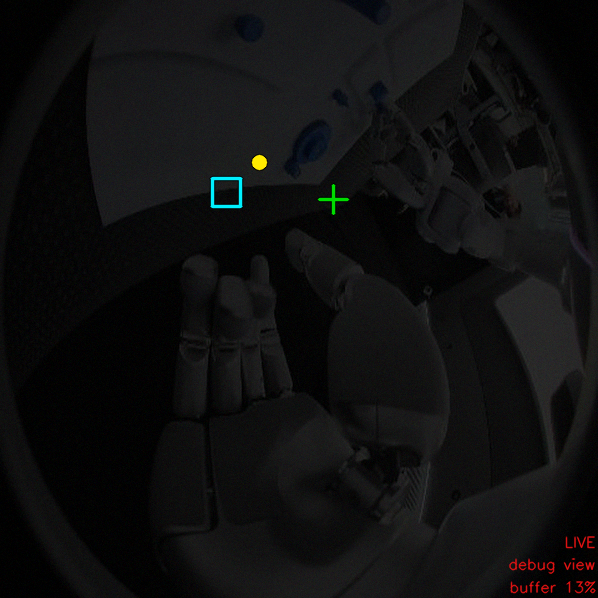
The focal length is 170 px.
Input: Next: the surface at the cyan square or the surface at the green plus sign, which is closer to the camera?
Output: the surface at the cyan square
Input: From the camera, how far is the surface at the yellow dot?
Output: 177 mm
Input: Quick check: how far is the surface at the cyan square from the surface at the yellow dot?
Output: 51 mm
